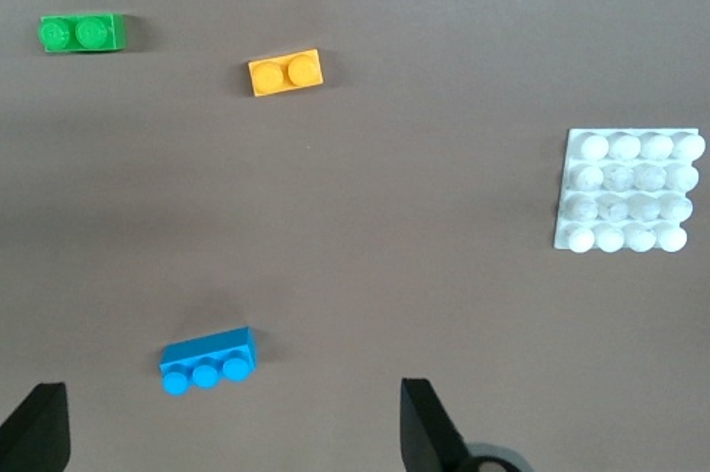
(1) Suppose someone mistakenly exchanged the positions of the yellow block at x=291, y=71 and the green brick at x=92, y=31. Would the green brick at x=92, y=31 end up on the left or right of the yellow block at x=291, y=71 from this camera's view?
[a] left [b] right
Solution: [b] right
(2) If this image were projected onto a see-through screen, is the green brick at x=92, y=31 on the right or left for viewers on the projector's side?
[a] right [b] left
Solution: [b] left
